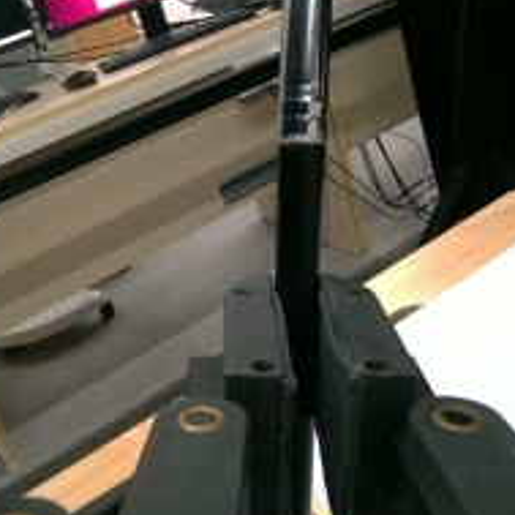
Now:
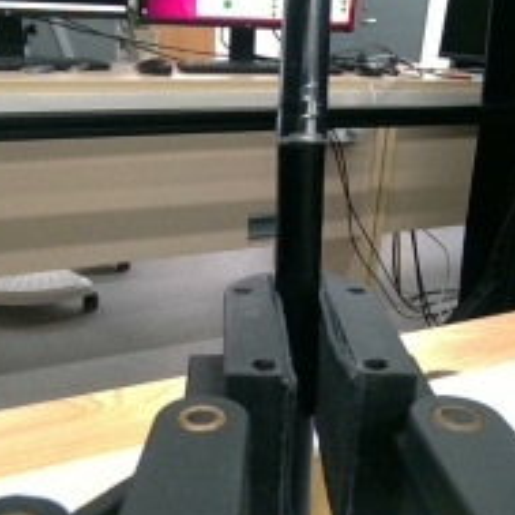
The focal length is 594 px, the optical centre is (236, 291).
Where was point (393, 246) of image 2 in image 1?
[363, 155]
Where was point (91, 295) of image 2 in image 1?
[105, 304]
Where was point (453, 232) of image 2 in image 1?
[411, 124]
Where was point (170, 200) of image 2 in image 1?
[141, 198]
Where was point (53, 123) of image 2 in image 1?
[9, 182]
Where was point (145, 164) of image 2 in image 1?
[106, 175]
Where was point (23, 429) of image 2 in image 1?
[84, 484]
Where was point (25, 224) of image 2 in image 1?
[21, 270]
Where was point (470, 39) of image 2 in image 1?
out of view
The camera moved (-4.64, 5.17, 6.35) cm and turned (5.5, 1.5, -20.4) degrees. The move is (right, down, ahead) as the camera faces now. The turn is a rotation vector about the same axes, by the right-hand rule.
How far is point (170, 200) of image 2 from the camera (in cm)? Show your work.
Same point in image 1: (141, 198)
Lens distortion: small
Without the rotation = (141, 198) rotated by (-5.5, -1.5, 20.4) degrees = (155, 225)
Disparity in y = 225 − 200 = 25 px
Pixels from centre = 225 − 291 = -66 px
Depth = (focal length × move down − pixels from centre × move ahead) / disparity = (594 × 5.17 − (-66) × 6.35) / 25 = (3070.98 − (-419.1)) / 25 = 3490.08 / 25 = 139.6 cm
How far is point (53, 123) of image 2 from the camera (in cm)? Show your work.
Same point in image 1: (9, 182)
Lens distortion: small
Without the rotation = (9, 182) rotated by (-5.5, -1.5, 20.4) degrees = (38, 164)
Disparity in y = 164 − 123 = 41 px
Pixels from centre = 164 − 291 = -127 px
Depth = (focal length × move down − pixels from centre × move ahead) / disparity = (594 × 5.17 − (-127) × 6.35) / 41 = (3070.98 − (-806.45)) / 41 = 3877.43 / 41 = 94.6 cm
